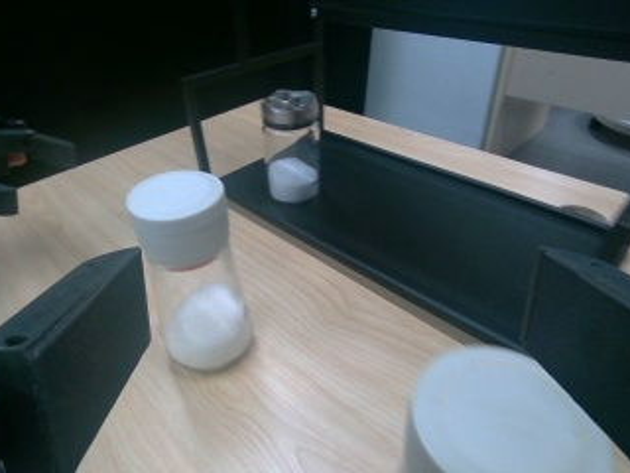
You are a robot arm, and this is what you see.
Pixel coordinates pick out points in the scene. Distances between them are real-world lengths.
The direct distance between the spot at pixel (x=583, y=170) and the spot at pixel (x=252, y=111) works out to 63.4 in.
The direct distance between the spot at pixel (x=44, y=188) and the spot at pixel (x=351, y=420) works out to 21.1 in.
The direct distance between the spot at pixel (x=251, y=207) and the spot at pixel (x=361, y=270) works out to 6.5 in.
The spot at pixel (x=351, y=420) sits 11.0 in from the camera.
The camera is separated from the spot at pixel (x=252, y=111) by 31.2 in.
